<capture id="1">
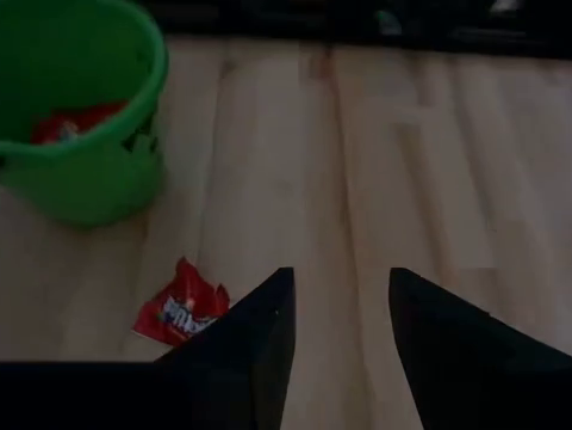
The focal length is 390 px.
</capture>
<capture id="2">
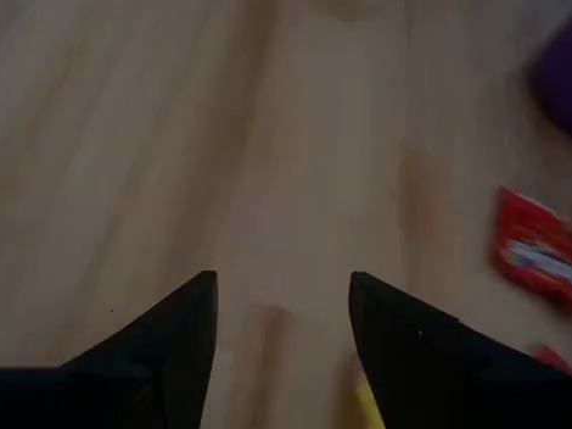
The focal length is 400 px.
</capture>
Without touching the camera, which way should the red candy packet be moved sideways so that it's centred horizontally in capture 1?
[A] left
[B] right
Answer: B
